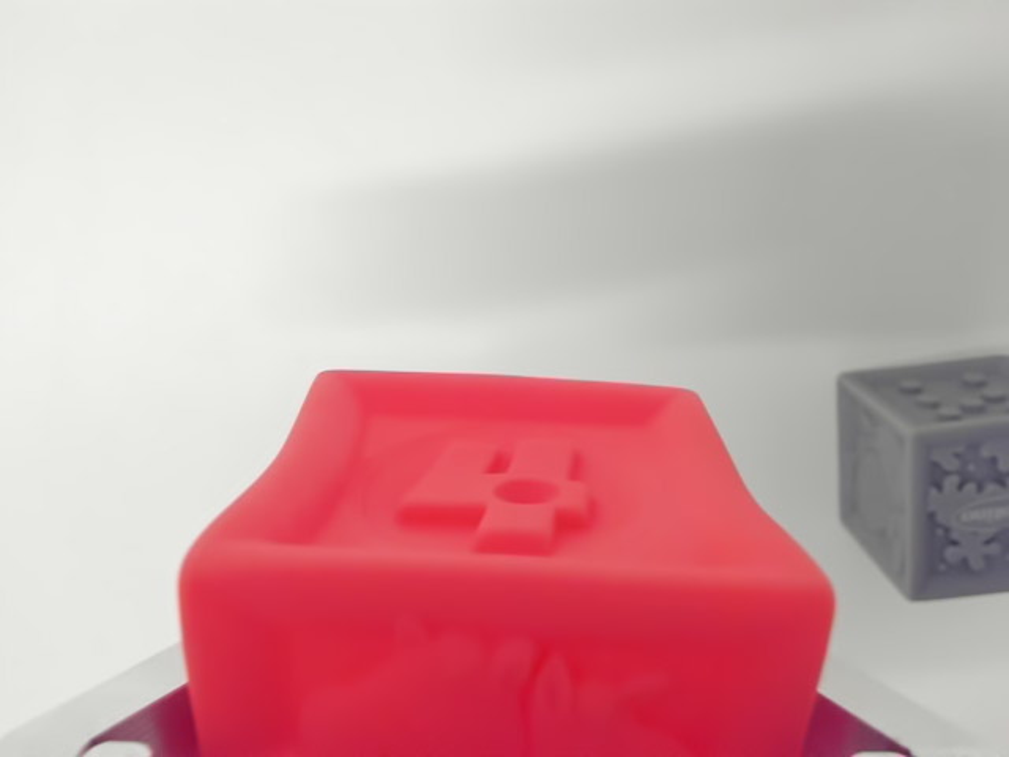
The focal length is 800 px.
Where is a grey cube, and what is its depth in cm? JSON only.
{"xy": [934, 473], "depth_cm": 21.9}
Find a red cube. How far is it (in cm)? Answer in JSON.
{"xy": [505, 584], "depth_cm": 6.7}
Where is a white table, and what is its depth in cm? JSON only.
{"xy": [316, 190], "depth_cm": 24.7}
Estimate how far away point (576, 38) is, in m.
0.234
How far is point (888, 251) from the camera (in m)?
0.251
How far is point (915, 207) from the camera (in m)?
0.247
